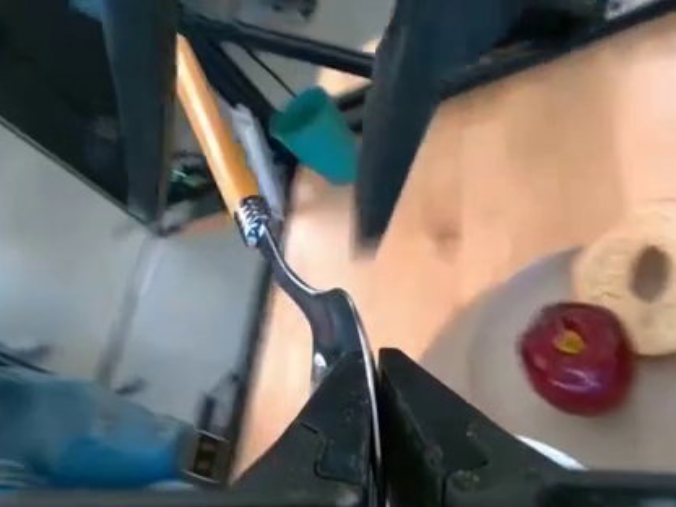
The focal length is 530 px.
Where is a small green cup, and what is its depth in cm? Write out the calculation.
Pixel: (307, 124)
Opposite edges: (301, 160), (342, 119)
Size in pixels = sqrt((342 - 301)^2 + (160 - 119)^2) = 58 px
Real size: about 6.6 cm
Distance from the camera = focal length * real size / size in pixels = 530 * 6.6 / 58 = 60.3 cm
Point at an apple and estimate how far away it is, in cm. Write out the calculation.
Pixel: (576, 343)
Opposite edges: (576, 303), (576, 415)
Size in pixels = 415 - 303 = 112 px
Real size: about 6.9 cm
Distance from the camera = focal length * real size / size in pixels = 530 * 6.9 / 112 = 32.7 cm
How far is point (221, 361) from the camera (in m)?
0.619
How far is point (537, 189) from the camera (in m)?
0.484
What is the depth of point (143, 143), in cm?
11.1
